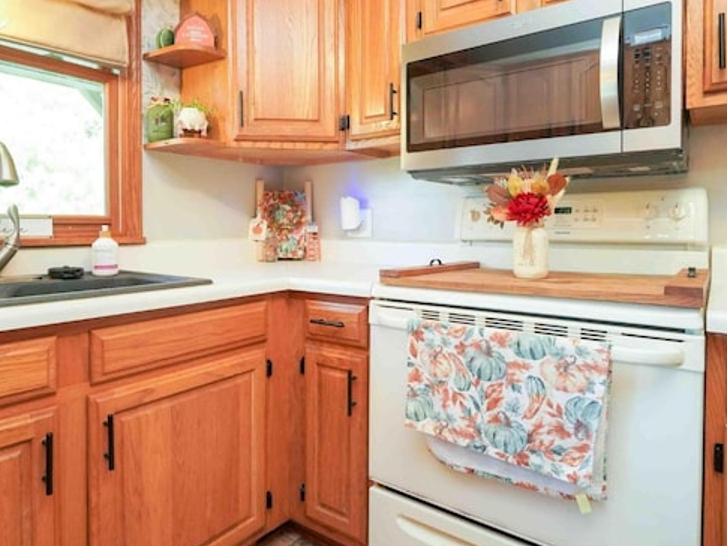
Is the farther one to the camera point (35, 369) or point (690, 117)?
point (690, 117)

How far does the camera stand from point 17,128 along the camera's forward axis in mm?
1522

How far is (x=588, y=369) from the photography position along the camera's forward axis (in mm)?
1039

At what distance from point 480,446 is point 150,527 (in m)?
0.84

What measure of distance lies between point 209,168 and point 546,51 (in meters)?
1.33

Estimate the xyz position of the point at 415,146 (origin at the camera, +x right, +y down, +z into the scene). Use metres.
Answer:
(0.16, -0.40, 1.56)

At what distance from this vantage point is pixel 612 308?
1073 mm

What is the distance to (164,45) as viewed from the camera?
5.78ft

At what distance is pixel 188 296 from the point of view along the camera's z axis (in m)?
1.30

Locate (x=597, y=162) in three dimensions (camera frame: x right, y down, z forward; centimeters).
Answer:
(62, -29, 135)

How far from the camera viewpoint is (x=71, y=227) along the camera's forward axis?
1603mm

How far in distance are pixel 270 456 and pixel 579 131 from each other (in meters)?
1.30

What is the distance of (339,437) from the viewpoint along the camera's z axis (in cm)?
155

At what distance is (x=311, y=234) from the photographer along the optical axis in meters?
2.23

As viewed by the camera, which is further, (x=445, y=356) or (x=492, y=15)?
(x=492, y=15)

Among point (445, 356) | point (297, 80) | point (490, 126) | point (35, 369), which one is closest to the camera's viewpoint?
point (35, 369)

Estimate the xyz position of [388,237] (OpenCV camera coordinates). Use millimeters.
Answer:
(102, -147, 2073)

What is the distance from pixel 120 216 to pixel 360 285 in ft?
3.01

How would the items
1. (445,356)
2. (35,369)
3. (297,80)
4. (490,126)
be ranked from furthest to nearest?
(297,80) → (490,126) → (445,356) → (35,369)

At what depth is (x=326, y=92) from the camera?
1803mm

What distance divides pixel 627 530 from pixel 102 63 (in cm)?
194

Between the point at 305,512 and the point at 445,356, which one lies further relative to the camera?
the point at 305,512

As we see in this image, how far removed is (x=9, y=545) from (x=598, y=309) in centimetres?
130
